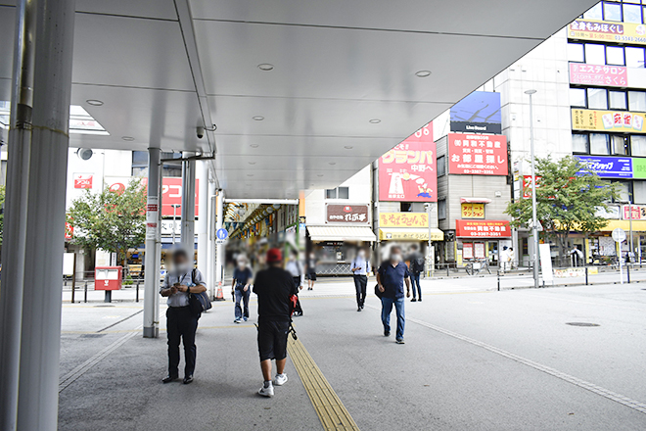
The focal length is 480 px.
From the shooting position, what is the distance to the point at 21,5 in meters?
3.37

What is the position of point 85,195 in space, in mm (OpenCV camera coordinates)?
(-15321, -1295, 30844)

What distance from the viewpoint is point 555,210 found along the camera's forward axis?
33625 millimetres

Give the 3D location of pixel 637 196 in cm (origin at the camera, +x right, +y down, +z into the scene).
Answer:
(2970, -180, 4509)

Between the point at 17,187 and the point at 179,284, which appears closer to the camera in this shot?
the point at 17,187

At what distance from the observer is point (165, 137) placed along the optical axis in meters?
9.55

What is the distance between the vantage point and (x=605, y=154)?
44.7m

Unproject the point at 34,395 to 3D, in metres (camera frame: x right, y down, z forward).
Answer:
(-1.84, 1.15, 3.05)

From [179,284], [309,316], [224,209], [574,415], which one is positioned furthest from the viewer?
[224,209]

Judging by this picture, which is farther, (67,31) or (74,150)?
(74,150)

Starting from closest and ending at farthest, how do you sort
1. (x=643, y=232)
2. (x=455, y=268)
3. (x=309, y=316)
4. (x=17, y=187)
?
(x=17, y=187) → (x=309, y=316) → (x=455, y=268) → (x=643, y=232)

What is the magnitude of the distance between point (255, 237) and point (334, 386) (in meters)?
2.90

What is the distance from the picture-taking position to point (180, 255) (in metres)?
4.76

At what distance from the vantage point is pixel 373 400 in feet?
17.4

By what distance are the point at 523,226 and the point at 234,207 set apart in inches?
963

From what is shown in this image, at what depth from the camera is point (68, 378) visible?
6.28 m

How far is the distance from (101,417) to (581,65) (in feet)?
165

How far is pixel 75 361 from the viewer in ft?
24.0

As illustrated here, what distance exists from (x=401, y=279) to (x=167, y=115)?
5.04 meters

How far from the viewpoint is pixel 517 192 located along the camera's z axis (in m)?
39.9

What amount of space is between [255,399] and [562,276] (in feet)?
69.2

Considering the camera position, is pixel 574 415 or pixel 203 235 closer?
pixel 574 415

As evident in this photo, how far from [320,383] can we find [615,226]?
45.4m
